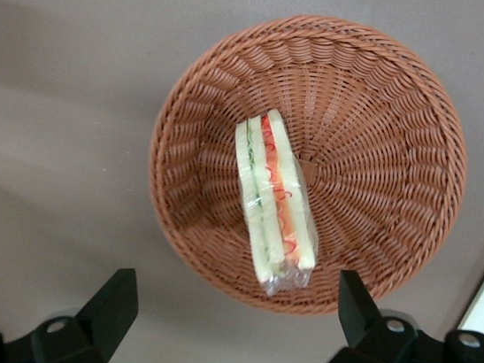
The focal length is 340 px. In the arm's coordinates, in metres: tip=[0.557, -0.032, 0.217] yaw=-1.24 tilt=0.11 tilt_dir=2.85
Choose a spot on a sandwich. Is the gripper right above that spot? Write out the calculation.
Sandwich: pixel (276, 200)
Going straight down, the gripper lands at: (260, 188)
Offset right in the image ≈ 0.014 m
Offset up in the image ≈ -0.008 m
Image right, in the arm's axes = (cos(yaw), sin(yaw)) = (cos(-1.24), sin(-1.24)) = (0.325, -0.946)
Image up, in the arm's axes = (-sin(yaw), cos(yaw)) = (0.946, 0.325)
Move = offset right · image right + offset up · image up = 0.014 · (0.325, -0.946) + (-0.008) · (0.946, 0.325) = (-0.003, -0.016) m
New position = tip + move = (0.557, -0.032) + (-0.003, -0.016) = (0.554, -0.048) m
Length of the move = √((-0.003)² + (-0.016)²) = 0.016 m
Lined up (within 0.02 m)? 0.016 < 0.02, so yes
